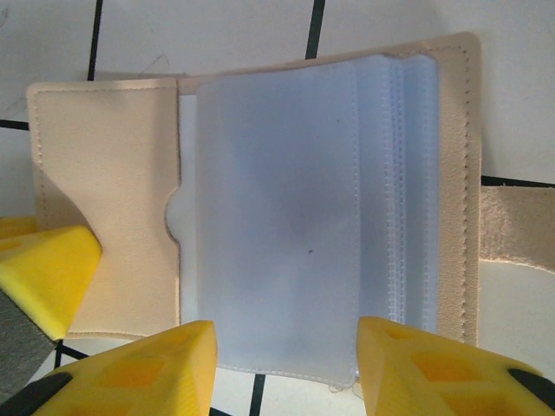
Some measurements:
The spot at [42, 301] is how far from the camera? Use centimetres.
10.9 centimetres.
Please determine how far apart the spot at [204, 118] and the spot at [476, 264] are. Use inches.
4.1 inches.
